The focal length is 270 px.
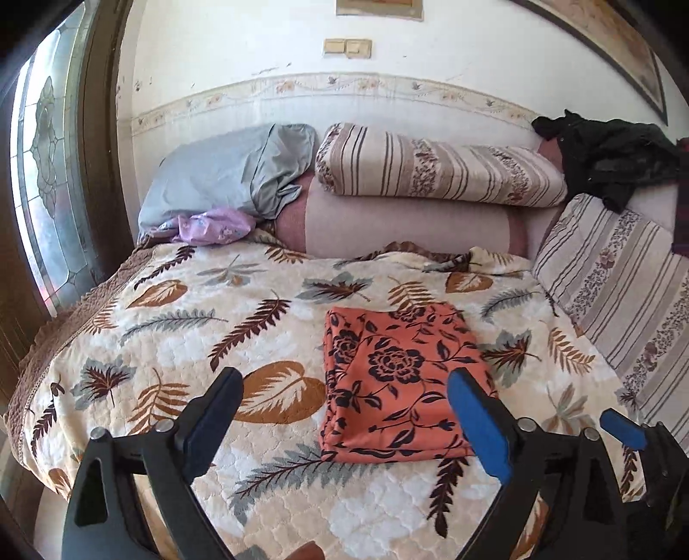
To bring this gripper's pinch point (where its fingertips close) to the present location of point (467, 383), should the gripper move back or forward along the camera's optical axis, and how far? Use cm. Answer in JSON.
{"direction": "back", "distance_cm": 3.3}

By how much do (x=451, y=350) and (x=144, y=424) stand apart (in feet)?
1.47

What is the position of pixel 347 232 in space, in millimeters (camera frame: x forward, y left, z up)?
(709, -10, 174)

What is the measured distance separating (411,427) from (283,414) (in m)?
0.16

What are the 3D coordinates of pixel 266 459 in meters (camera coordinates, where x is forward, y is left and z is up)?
(0.254, 0.088, -0.187)

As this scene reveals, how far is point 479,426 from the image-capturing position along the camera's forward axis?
8.0 cm

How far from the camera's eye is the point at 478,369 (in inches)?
12.91

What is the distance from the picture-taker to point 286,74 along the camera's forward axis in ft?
2.27

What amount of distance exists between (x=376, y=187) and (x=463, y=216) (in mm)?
272

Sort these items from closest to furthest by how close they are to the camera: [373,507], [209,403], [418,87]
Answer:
[209,403] < [373,507] < [418,87]

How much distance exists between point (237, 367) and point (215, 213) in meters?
0.49

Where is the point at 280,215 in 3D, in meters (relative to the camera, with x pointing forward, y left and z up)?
(0.731, 0.184, 0.236)

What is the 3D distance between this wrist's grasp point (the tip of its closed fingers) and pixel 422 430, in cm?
18.9

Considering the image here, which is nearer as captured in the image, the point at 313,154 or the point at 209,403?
the point at 209,403

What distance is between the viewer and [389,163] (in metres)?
0.56

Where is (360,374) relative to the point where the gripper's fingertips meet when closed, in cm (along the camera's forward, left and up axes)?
(19.4, -2.2, -6.3)

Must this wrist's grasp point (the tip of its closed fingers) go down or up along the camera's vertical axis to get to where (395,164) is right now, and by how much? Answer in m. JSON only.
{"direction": "up", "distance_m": 0.346}

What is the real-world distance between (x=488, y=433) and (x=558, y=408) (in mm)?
394

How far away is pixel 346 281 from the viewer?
1.988 ft

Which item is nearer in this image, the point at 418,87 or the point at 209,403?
the point at 209,403

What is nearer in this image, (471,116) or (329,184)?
(329,184)

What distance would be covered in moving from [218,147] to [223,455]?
0.93 meters

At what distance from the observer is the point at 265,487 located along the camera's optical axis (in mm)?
222

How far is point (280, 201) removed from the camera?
0.72m

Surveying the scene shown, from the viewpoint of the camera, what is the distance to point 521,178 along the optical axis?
21.45 inches

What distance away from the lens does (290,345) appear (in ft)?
1.40

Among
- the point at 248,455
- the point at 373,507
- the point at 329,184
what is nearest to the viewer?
the point at 373,507
